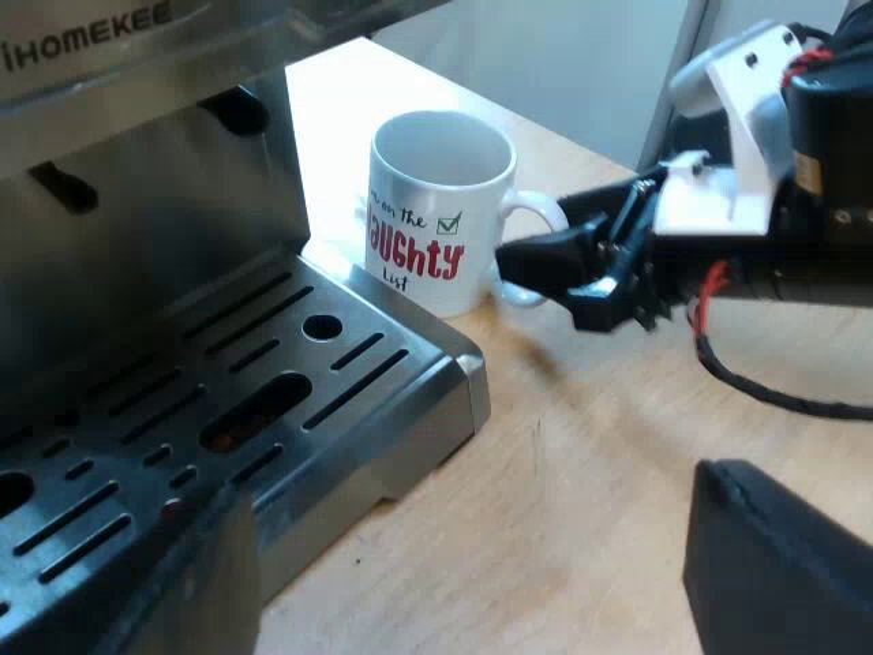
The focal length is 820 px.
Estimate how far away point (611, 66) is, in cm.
130.1
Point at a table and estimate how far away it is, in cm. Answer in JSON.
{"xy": [614, 478], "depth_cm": 41.9}
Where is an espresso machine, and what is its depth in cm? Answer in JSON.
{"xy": [150, 205], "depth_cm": 34.5}
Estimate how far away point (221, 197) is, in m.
0.375
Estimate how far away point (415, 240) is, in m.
0.443
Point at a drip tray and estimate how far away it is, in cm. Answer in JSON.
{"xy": [409, 375], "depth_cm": 37.2}
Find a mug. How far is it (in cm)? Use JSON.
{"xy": [437, 205], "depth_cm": 42.5}
